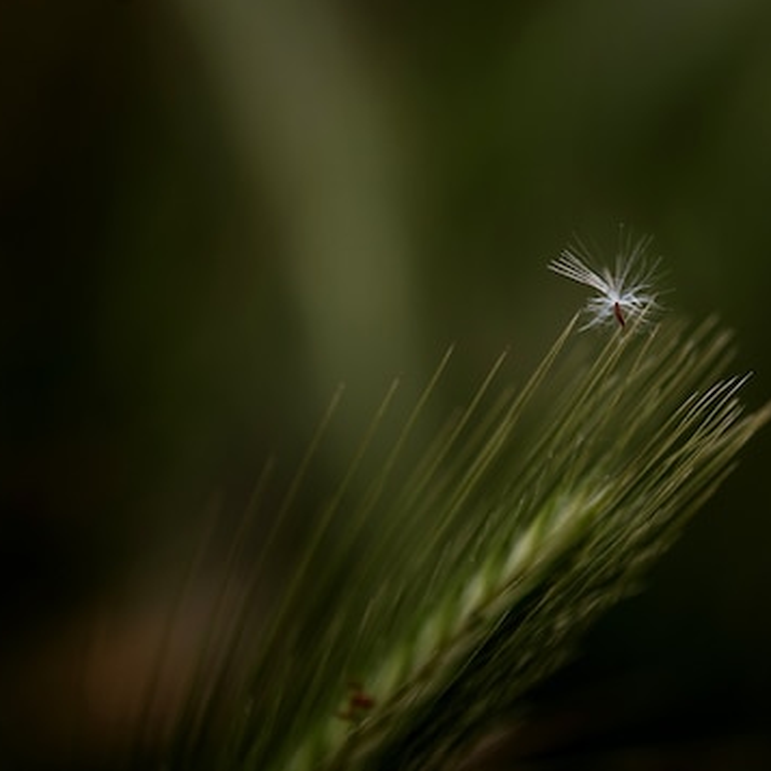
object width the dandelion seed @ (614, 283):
0.5 inches.
